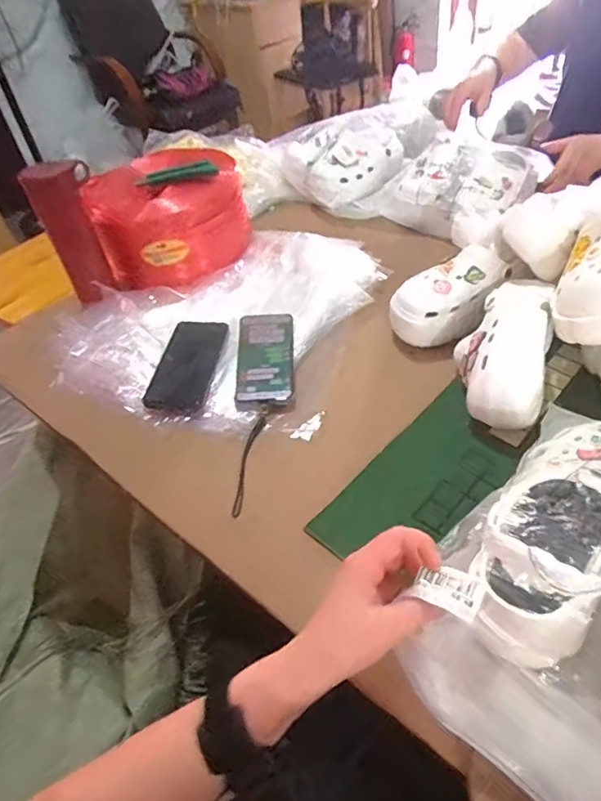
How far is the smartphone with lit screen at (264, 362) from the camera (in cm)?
70.1
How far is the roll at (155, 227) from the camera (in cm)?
84.7
